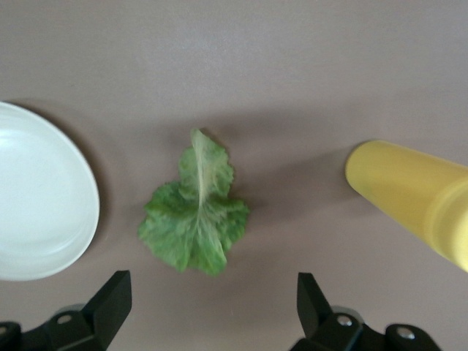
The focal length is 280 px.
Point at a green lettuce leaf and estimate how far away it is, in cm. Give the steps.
Position in the image: (194, 219)
Edge pixels: (167, 263), (230, 164)
Span in pixels = √((230 - 167)² + (263 - 164)²) = 117 px
True span ≈ 14.3 cm
Distance from the camera = focal length · true span / span in pixels = 280 · 14.3 / 117 = 34.2 cm
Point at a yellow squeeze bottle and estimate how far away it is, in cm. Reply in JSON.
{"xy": [409, 197], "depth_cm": 21.5}
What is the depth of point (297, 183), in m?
0.328
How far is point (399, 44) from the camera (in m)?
0.287
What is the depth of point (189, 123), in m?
0.303
